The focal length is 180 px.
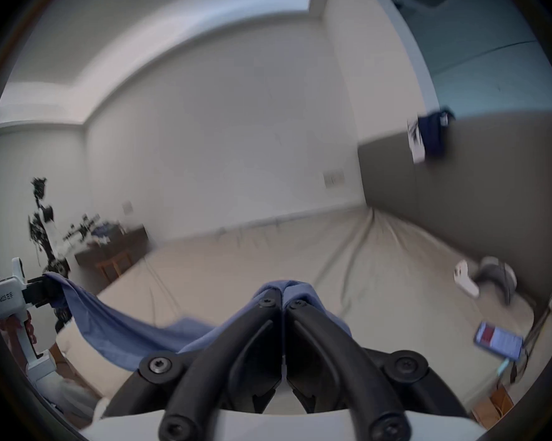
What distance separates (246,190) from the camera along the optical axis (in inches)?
58.52

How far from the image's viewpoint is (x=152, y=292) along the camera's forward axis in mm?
889

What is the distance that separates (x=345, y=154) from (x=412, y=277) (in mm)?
1164

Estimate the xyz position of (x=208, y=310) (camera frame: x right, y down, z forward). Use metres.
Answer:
(-0.290, 0.380, 0.657)

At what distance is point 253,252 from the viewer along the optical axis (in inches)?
46.43

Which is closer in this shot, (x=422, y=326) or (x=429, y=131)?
(x=422, y=326)

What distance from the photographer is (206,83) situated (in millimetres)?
1245

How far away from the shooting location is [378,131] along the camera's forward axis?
0.98 m

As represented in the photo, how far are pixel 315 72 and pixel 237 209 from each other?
4.659 feet

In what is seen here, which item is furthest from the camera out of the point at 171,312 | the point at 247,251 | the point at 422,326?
the point at 247,251

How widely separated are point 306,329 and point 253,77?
1756mm

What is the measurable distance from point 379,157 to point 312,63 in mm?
1079

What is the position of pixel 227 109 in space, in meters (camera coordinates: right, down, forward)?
(-0.435, -0.960, 1.315)

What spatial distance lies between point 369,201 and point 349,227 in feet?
1.40

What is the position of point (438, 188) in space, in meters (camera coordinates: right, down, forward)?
(0.665, -0.129, 0.518)

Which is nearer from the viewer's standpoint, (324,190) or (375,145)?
(375,145)

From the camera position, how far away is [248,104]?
1.30 metres

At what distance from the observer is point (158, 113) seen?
4.358 ft

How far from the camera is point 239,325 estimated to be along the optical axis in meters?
0.07

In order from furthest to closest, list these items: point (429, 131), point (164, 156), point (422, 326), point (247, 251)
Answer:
1. point (164, 156)
2. point (247, 251)
3. point (429, 131)
4. point (422, 326)

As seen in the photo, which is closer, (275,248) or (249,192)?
(275,248)

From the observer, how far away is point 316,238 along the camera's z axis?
112.1 centimetres

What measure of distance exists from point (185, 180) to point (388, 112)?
1.69 m
